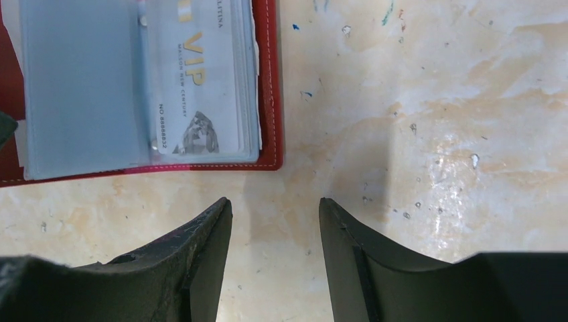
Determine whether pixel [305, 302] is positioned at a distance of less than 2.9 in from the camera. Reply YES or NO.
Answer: NO
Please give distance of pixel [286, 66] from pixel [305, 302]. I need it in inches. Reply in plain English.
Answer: They're about 5 in apart.
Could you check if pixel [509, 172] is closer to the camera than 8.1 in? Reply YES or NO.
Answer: YES
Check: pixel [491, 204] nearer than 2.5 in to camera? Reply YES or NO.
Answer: NO
